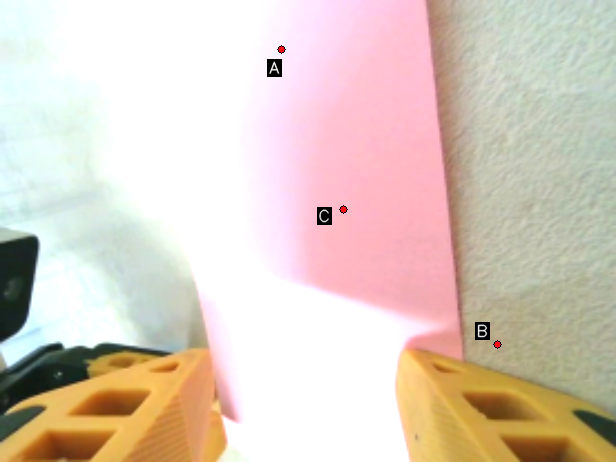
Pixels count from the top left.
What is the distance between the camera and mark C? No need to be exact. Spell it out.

Nine centimetres.

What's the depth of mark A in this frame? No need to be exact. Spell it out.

Nine centimetres.

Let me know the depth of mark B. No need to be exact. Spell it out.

Seven centimetres.

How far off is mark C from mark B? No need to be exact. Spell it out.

Four centimetres.

